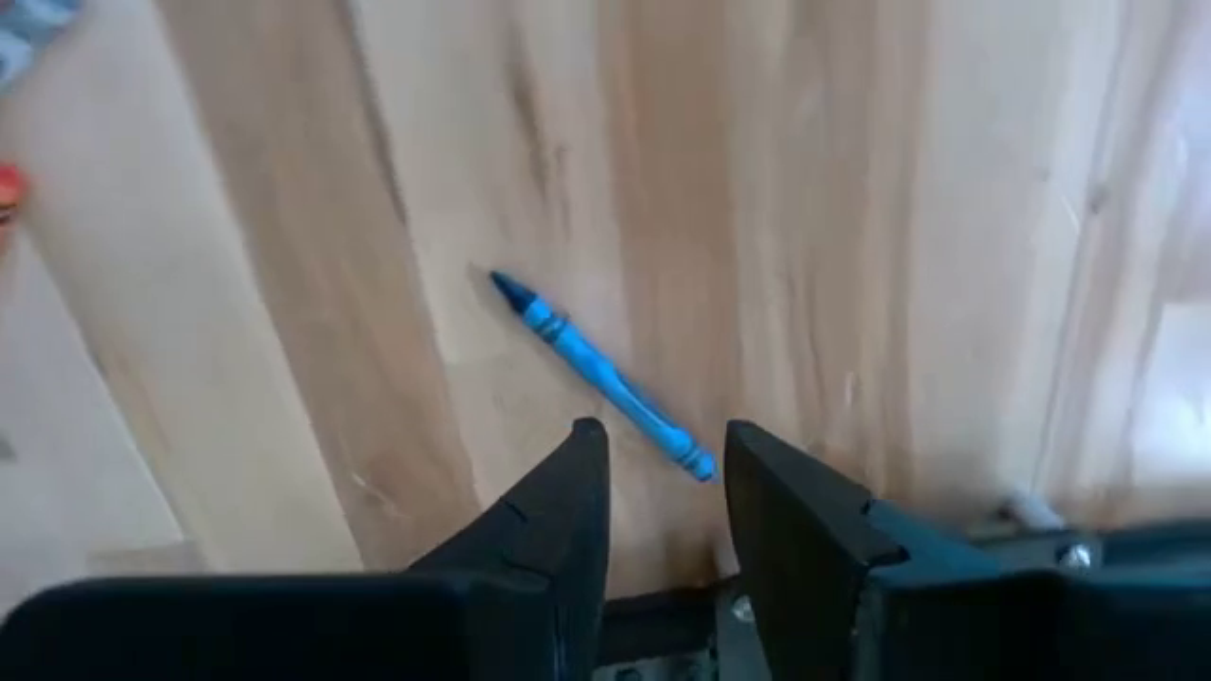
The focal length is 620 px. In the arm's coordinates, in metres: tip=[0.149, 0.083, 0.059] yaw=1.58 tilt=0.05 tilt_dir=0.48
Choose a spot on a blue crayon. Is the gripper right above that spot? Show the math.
Blue crayon: at (604, 379)
Going straight down, the gripper lands at: (649, 305)
Offset right in the picture ≈ -0.013 m
Offset up in the picture ≈ -0.021 m
Picture right, in the arm's axes = (cos(yaw), sin(yaw)) = (cos(1.58), sin(1.58)) = (-0.009, 1.000)
Picture up, in the arm's axes = (-sin(yaw), cos(yaw)) = (-1.000, -0.009)
Move = offset right · picture right + offset up · picture up = -0.013 · (-0.009, 1.000) + (-0.021) · (-1.000, -0.009) = (0.021, -0.013) m
Goal = tip + move = (0.149, 0.083) + (0.021, -0.013) = (0.170, 0.070) m
Length of the move = √(0.021² + (-0.013)²) = 0.025 m
Lined up (within 0.02 m)? 0.025 ≥ 0.02, so no
